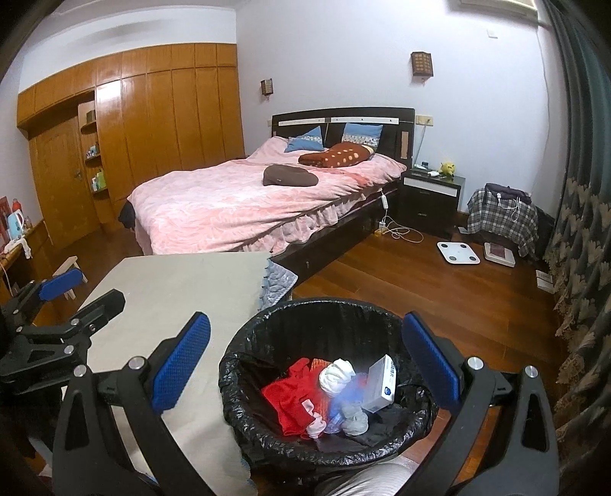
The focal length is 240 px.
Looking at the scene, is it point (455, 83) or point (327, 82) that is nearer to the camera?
point (455, 83)

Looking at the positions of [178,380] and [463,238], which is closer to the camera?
[178,380]

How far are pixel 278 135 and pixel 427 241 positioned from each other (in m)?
2.286

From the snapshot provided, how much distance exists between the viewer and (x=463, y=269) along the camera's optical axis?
129.1 cm

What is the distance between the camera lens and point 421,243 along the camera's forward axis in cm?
161.1

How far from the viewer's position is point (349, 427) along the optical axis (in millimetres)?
303

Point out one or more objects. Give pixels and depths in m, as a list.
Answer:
- grey sock (355, 418): 0.315 m
- crumpled red cloth (294, 396): 0.379 m
- crinkled black plastic bag (267, 343): 0.398 m
- tilted white cardboard box (379, 384): 0.342 m

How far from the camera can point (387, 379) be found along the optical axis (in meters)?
0.345

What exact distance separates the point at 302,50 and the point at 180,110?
1.856m

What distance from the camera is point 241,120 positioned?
10.913 ft

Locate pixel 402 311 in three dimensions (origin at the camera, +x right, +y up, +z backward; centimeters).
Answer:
(47.6, -30.2, -106.8)

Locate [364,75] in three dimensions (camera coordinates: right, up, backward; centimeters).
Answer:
(57.3, 173.9, -180.0)

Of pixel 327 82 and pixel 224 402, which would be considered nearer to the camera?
pixel 224 402

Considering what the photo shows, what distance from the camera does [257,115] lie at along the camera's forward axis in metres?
3.048

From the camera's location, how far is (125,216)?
1.563 meters

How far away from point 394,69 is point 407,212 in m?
1.382

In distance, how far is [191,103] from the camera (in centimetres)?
260.5

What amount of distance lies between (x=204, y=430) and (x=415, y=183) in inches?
74.44
